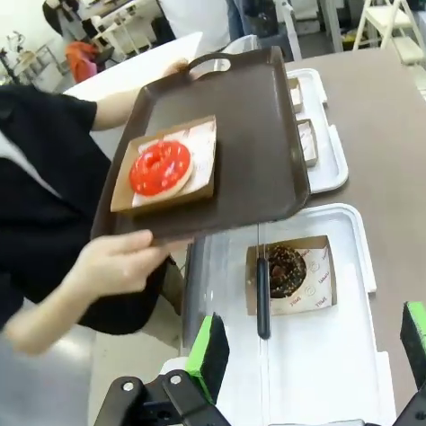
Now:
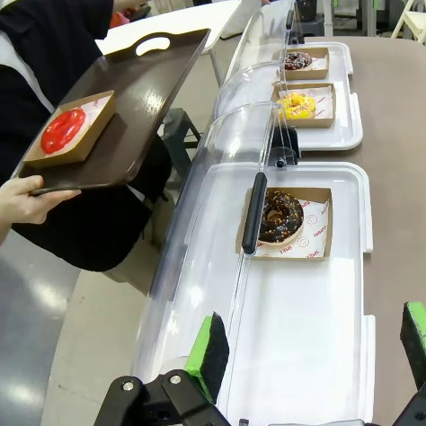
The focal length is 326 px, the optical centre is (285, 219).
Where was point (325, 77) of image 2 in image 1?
[301, 112]
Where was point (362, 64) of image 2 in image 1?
[332, 84]
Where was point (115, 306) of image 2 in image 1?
[139, 353]
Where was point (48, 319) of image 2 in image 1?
[76, 375]
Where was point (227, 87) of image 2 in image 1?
hidden
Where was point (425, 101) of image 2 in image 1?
[403, 116]
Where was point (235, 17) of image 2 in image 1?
[199, 52]
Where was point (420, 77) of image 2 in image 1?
[394, 90]
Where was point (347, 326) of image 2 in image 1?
[363, 364]
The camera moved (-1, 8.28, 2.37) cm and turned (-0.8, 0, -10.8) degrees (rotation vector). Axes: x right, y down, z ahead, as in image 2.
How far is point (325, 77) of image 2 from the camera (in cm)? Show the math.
In image 1: (301, 112)
Lens distortion: too large to triangulate
Depth ~ 76.7 cm
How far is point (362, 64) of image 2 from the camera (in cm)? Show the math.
In image 1: (332, 84)
Lens distortion: too large to triangulate
Depth ~ 81.1 cm
